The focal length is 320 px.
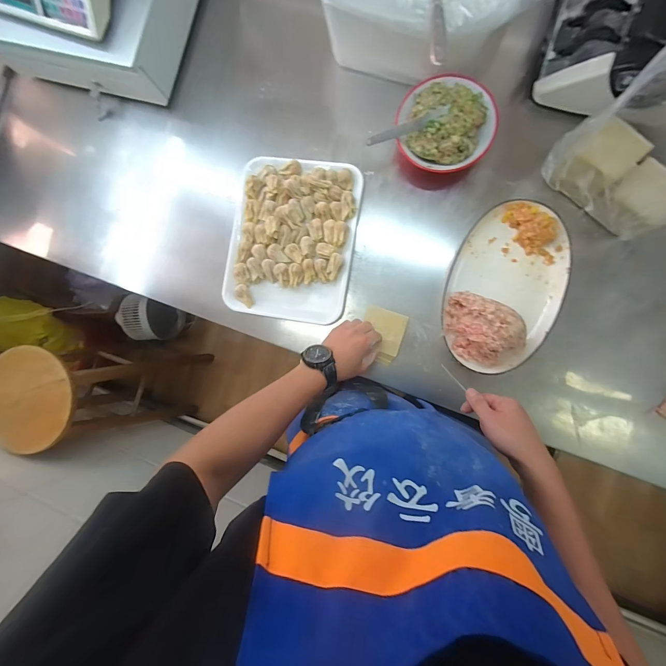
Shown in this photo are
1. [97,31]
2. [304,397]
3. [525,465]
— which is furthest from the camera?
[97,31]

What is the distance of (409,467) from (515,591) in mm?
130

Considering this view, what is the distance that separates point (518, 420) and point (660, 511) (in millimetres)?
1497

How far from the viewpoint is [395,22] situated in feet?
1.503

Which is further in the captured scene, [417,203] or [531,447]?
[417,203]

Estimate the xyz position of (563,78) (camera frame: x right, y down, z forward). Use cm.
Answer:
(39.4, -43.4, 53.8)

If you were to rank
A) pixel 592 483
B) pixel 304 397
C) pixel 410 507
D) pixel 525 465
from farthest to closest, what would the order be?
pixel 592 483 > pixel 304 397 > pixel 525 465 > pixel 410 507

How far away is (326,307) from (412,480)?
0.398m

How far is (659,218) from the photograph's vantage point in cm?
48.5

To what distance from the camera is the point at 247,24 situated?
0.737m

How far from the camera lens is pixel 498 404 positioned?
0.451m

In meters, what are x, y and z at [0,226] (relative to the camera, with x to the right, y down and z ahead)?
(-0.874, -0.281, 0.827)

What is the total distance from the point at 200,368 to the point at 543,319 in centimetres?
144.6

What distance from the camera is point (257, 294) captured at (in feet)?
2.126

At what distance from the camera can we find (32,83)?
0.773m

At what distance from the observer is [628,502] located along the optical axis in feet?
4.425

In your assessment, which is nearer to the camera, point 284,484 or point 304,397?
point 284,484

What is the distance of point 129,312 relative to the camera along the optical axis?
1233mm

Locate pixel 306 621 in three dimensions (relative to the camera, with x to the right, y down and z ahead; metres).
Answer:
(-0.015, 0.162, 0.177)

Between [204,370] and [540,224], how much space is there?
147.1 centimetres

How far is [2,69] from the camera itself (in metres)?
0.751

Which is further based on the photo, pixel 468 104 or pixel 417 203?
pixel 417 203

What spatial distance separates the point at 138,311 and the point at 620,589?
7.881 feet
